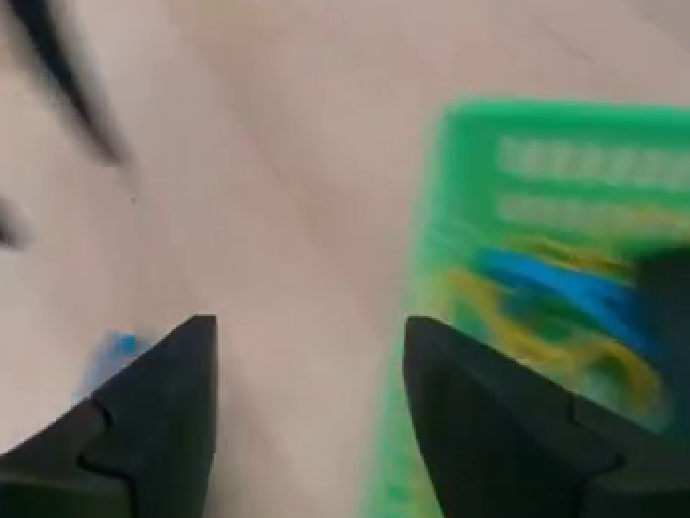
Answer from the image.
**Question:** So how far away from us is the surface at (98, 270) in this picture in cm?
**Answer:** The surface at (98, 270) sits about 23.9 cm away.

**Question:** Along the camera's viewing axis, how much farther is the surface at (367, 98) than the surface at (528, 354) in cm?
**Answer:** My estimate is 6.1 cm.

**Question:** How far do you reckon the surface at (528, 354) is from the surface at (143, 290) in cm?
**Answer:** 13.4 cm

